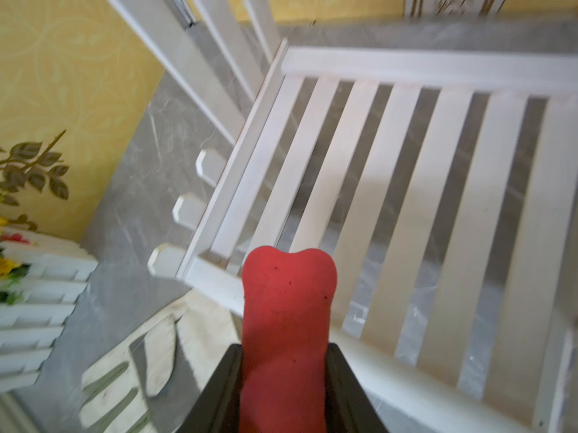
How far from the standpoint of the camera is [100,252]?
1.361 feet

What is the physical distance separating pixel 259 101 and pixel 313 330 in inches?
7.09

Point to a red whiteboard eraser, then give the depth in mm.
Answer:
(286, 300), 91 mm

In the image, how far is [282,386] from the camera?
0.267ft

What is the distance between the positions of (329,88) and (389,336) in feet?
0.585

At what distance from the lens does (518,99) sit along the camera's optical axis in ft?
0.540

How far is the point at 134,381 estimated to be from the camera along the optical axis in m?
0.318

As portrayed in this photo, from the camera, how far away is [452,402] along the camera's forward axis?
128mm

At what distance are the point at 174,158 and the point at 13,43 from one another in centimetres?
26.0

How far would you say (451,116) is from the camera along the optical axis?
0.571ft

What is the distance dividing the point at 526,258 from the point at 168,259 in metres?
0.218

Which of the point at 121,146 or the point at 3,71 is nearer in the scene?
the point at 3,71

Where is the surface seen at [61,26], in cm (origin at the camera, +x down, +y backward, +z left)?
(-29.1, -38.5, 37.4)

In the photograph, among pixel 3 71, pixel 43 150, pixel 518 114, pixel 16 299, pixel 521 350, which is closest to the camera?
pixel 521 350

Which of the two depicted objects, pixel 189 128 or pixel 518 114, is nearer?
pixel 518 114

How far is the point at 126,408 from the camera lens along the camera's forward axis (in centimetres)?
31.0

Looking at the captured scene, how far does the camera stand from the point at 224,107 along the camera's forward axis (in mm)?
181

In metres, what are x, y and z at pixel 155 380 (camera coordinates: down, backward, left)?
(0.199, -0.308, 0.174)
